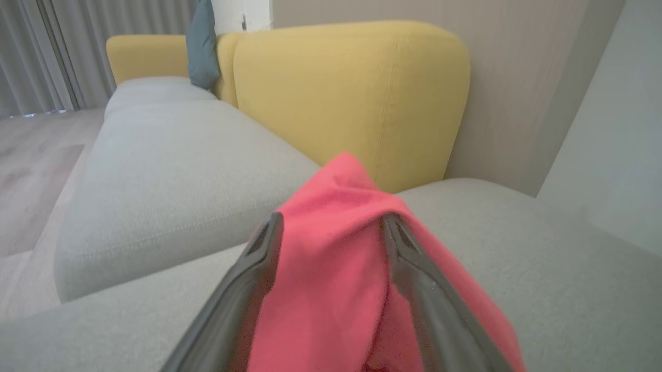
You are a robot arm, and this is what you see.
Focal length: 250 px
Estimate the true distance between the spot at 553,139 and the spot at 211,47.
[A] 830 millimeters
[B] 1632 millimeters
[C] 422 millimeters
[B] 1632 millimeters
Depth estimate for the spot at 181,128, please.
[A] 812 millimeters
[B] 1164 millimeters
[A] 812 millimeters
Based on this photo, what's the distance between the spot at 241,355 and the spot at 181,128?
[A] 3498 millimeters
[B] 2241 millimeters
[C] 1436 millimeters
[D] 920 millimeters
[D] 920 millimeters
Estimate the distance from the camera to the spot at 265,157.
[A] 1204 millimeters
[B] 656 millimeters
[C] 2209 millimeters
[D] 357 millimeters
[B] 656 millimeters
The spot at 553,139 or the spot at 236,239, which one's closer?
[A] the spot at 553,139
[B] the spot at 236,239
[B] the spot at 236,239
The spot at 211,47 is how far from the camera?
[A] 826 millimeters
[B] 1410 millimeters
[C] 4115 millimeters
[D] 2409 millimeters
[B] 1410 millimeters
